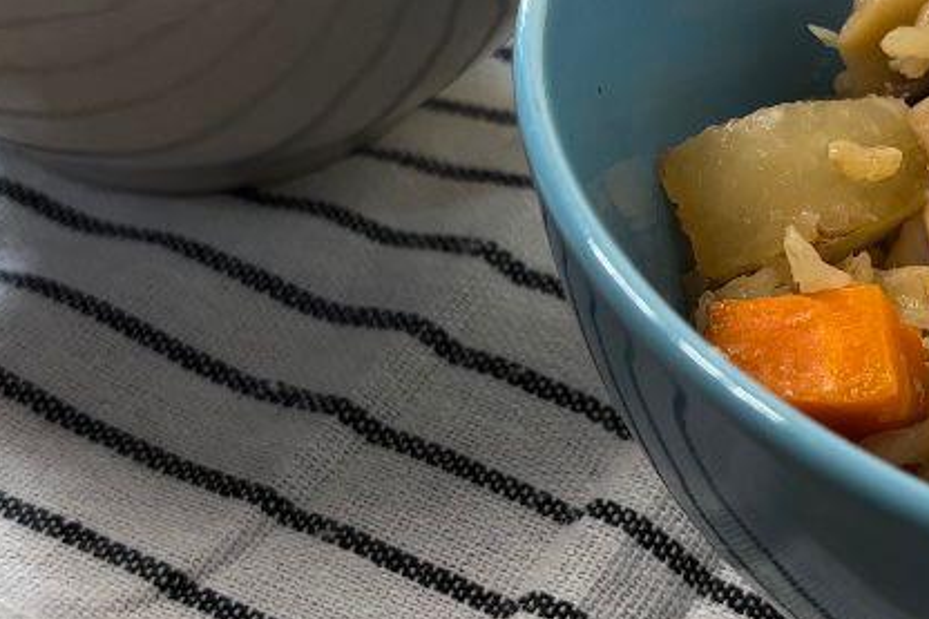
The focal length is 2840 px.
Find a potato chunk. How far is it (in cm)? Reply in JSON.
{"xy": [791, 182], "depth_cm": 31.6}
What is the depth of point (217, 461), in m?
0.34
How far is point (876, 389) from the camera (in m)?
0.29
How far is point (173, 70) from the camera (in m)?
0.34
